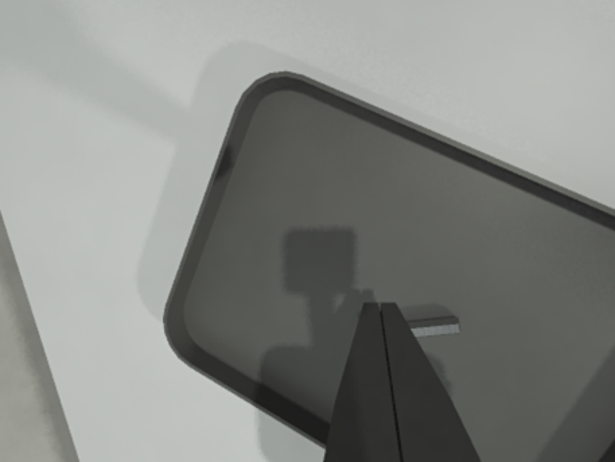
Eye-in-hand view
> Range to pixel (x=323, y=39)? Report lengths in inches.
7.4 in from the camera.
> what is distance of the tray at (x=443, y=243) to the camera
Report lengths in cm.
The depth is 17.9 cm.
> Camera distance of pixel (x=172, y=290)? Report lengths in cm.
Close to 21.4 cm.
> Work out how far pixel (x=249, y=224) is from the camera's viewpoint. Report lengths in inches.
Approximately 8.3 in.
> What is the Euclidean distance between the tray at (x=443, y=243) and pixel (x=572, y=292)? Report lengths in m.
0.061 m
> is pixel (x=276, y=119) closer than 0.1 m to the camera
no
